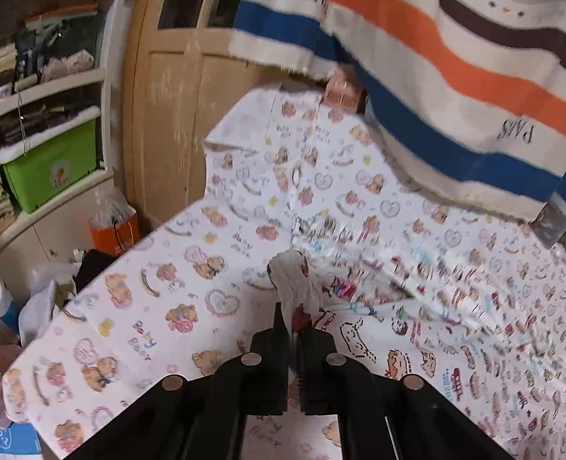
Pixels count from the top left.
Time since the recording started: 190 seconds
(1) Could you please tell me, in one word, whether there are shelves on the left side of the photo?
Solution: Yes
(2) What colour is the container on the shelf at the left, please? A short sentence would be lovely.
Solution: The container on the shelf is green.
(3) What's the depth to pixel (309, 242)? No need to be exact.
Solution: 14 inches
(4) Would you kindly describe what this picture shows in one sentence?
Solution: A black gripper holds up a bunched part of white fabric printed with cartoon bears, with a striped cloth hanging behind it and cluttered shelves to the left.
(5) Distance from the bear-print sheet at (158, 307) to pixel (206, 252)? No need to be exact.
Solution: 4 inches
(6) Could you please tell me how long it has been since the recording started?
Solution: 190 seconds
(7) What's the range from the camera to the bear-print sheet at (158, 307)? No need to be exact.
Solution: 8 inches
